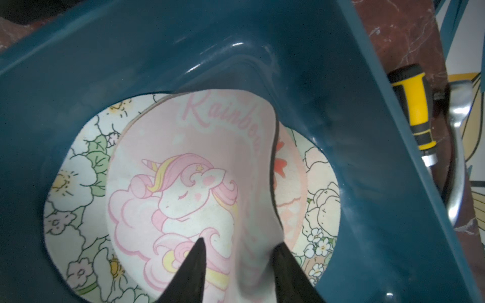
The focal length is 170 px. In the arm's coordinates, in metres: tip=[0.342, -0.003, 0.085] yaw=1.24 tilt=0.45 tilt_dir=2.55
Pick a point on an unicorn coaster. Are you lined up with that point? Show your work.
Unicorn coaster: pixel (178, 183)
Where the gripper would land: (232, 212)
Gap right in the image ≈ -0.044 m
Gap up in the image ≈ 0.022 m
Image right, in the arm's axes = (cos(yaw), sin(yaw)) = (cos(1.24), sin(1.24)) = (0.325, 0.946)
Image up, in the arm's axes = (-sin(yaw), cos(yaw)) = (-0.946, 0.325)
Move = gap right × image right + gap up × image up = -0.044 × (0.325, 0.946) + 0.022 × (-0.946, 0.325) = (-0.035, -0.034) m
New position = tip + move = (0.342, -0.003) + (-0.035, -0.034) = (0.307, -0.037) m
Length of the move = √((-0.035)² + (-0.034)²) = 0.049 m
Lined up (within 0.02 m)? 0.049 ≥ 0.02, so no
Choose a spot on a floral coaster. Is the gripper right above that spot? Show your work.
Floral coaster: pixel (78, 183)
Where the gripper would land: (232, 212)
Gap right in the image ≈ -0.124 m
Gap up in the image ≈ 0.022 m
Image right, in the arm's axes = (cos(yaw), sin(yaw)) = (cos(1.24), sin(1.24)) = (0.325, 0.946)
Image up, in the arm's axes = (-sin(yaw), cos(yaw)) = (-0.946, 0.325)
Move = gap right × image right + gap up × image up = -0.124 × (0.325, 0.946) + 0.022 × (-0.946, 0.325) = (-0.061, -0.110) m
New position = tip + move = (0.342, -0.003) + (-0.061, -0.110) = (0.281, -0.113) m
Length of the move = √((-0.061)² + (-0.110)²) = 0.126 m
Lined up (within 0.02 m)? 0.126 ≥ 0.02, so no
